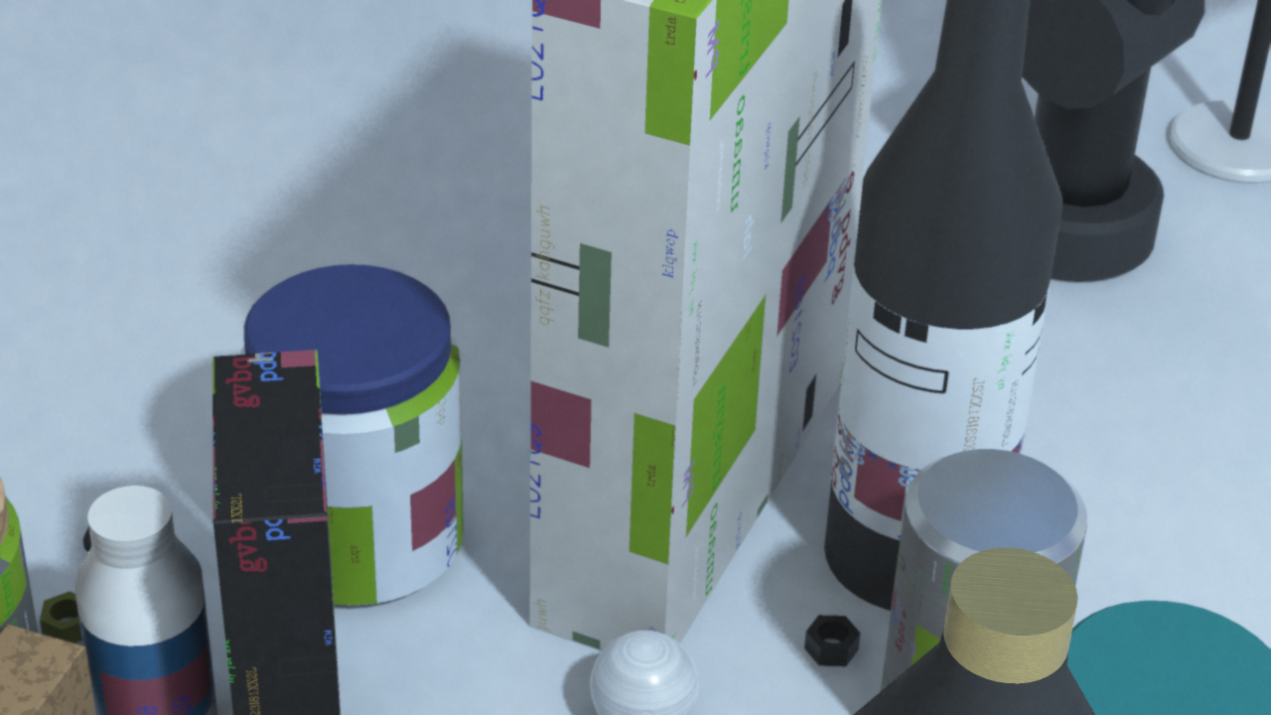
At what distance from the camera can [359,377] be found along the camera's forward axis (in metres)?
0.943

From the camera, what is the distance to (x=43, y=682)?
867 mm

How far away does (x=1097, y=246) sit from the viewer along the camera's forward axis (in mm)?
1187

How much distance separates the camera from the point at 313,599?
0.842 meters

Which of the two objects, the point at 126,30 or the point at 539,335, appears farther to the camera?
the point at 126,30

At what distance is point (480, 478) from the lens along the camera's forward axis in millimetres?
1078

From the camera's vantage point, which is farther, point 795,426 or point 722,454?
point 795,426

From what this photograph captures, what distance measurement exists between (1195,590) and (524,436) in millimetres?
299

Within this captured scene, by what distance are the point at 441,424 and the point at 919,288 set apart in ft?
0.650

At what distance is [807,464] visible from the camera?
3.582 ft

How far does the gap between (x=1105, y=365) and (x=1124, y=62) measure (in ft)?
0.469

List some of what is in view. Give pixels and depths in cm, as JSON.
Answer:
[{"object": "ball", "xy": [644, 676], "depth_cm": 93.4}, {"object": "box", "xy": [273, 534], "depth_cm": 82.1}]

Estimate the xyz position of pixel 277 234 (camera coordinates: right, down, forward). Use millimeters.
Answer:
(-177, -61, 1215)

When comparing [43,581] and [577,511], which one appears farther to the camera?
[43,581]

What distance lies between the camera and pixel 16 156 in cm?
126.2

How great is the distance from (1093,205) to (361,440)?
0.422 metres

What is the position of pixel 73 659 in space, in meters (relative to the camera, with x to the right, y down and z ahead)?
(-0.200, 0.108, 0.876)

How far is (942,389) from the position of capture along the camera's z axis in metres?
0.944
